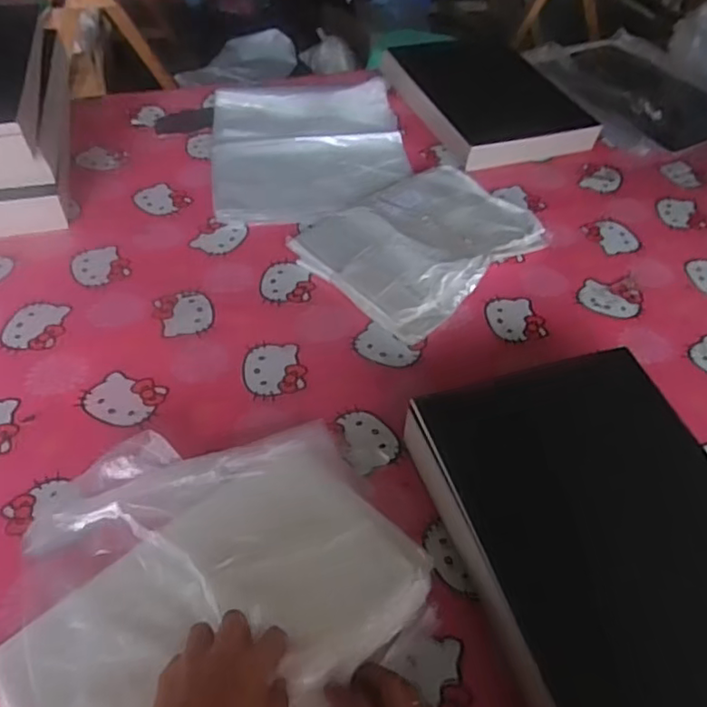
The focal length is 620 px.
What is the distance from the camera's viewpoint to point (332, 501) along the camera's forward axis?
2.035ft

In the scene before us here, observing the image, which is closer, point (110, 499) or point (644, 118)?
point (110, 499)

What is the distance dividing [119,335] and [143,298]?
0.07 metres

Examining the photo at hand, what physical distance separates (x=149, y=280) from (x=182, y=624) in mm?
484

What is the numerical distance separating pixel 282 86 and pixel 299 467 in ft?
2.97

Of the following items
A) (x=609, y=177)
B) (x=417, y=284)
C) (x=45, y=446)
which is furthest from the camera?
(x=609, y=177)

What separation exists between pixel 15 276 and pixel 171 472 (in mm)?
432

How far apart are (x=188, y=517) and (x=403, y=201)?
0.59 metres

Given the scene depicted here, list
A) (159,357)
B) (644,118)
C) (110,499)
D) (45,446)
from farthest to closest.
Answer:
(644,118) → (159,357) → (45,446) → (110,499)

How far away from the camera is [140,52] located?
211.0 cm

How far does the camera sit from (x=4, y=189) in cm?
85.5

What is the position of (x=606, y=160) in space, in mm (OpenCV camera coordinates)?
(453, -345, 1118)

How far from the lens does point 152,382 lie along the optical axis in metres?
0.74

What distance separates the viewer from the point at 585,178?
1084mm

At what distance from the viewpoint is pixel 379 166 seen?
1067 millimetres

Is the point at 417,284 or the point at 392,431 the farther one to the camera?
the point at 417,284

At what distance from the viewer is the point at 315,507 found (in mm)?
616

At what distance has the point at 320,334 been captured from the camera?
79.7 centimetres

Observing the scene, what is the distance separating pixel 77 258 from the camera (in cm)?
88.0

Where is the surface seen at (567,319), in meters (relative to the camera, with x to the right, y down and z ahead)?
(0.286, -0.045, 0.834)

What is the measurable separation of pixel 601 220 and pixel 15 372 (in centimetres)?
86.9

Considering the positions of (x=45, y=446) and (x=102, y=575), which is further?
(x=45, y=446)

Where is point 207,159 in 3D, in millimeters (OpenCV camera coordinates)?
(-250, -332, 1066)
